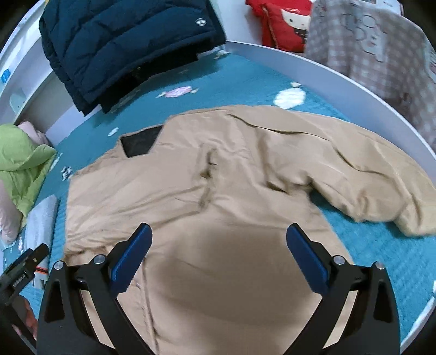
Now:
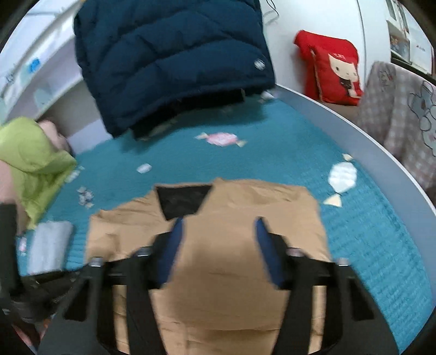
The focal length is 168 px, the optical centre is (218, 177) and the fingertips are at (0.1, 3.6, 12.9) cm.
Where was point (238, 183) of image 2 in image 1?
[186, 114]
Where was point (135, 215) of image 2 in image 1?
[104, 161]
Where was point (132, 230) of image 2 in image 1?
[101, 174]
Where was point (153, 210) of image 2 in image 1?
[118, 154]
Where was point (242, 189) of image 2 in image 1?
[189, 118]
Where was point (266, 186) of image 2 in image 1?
[209, 110]
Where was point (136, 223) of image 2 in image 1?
[105, 165]
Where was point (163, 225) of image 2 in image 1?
[125, 161]
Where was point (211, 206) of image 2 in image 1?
[163, 136]
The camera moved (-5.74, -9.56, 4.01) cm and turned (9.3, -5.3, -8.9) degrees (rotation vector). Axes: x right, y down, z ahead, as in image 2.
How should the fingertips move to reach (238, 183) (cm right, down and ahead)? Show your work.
In image 1: (186, 114)
Lens distortion: too large to triangulate
Depth by eye ≈ 32.1 cm
Right of the camera = (x - centre x) · depth / focal length = (238 - 218) · 32.1 / 168 = 3.8 cm
Down from the camera = (y - centre y) · depth / focal length = (183 - 177) · 32.1 / 168 = 1.1 cm
Offset = (right, down, depth) - fingertips = (3.8, 1.1, 32.1) - (0.1, 3.6, 12.9) = (3.7, -2.5, 19.2) cm
Between the fingers? no
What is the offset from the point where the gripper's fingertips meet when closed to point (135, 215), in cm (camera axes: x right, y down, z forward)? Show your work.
In image 1: (104, 161)
Lens distortion: too large to triangulate
Depth by eye ≈ 31.2 cm
Right of the camera ≈ -17.2 cm
Down from the camera ≈ 7.9 cm
Offset = (right, down, depth) - fingertips = (-17.2, 7.9, 31.2) - (0.1, 3.6, 12.9) = (-17.3, 4.3, 18.3) cm
Between the fingers? no
